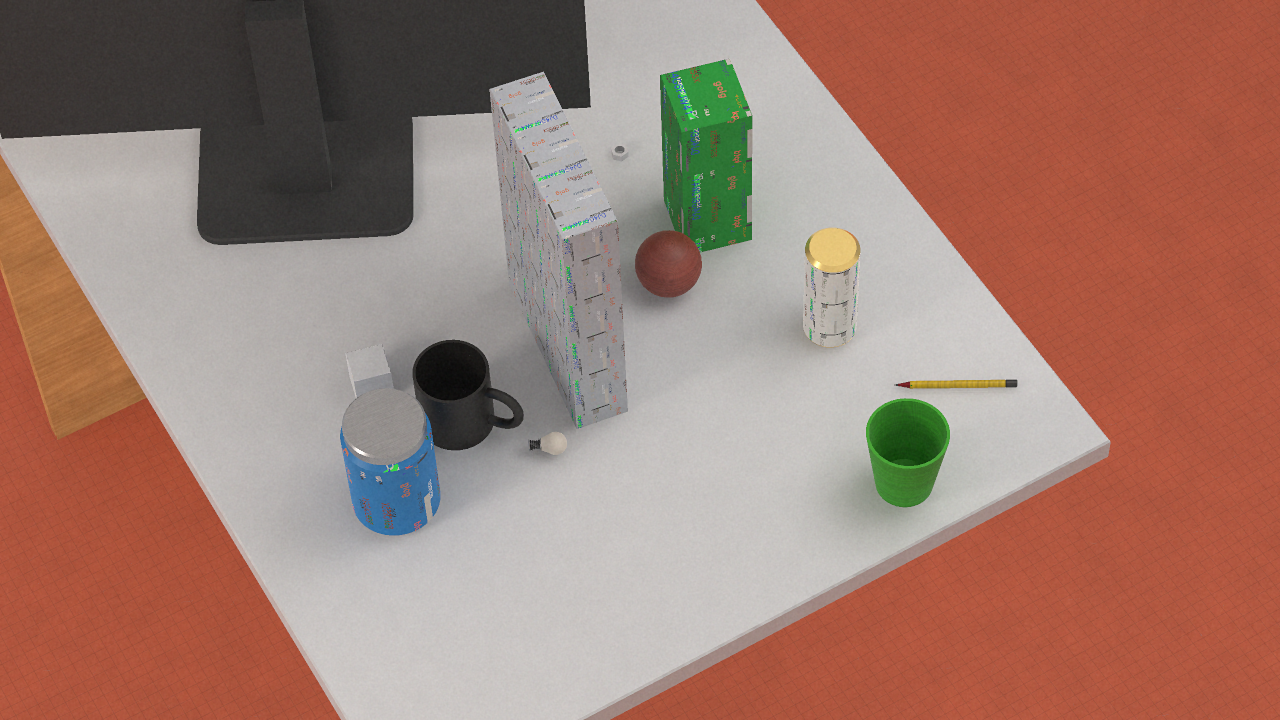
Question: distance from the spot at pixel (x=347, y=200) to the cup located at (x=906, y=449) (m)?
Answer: 0.6 m

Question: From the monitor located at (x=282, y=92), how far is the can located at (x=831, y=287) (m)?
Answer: 0.6 m

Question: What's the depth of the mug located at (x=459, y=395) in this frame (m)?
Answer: 3.2 m

